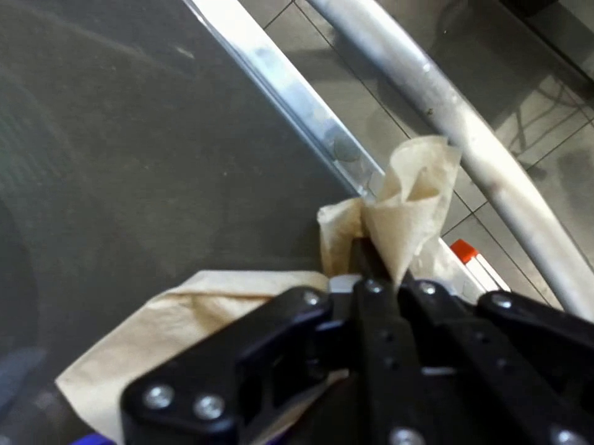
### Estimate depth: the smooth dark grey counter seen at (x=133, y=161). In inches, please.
6.9

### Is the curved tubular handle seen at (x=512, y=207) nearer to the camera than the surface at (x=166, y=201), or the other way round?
surface at (x=166, y=201)

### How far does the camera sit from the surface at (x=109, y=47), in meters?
0.169

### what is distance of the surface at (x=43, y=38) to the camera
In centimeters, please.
17.1

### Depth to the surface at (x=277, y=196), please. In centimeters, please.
17.3

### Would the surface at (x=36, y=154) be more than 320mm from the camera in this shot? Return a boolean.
False

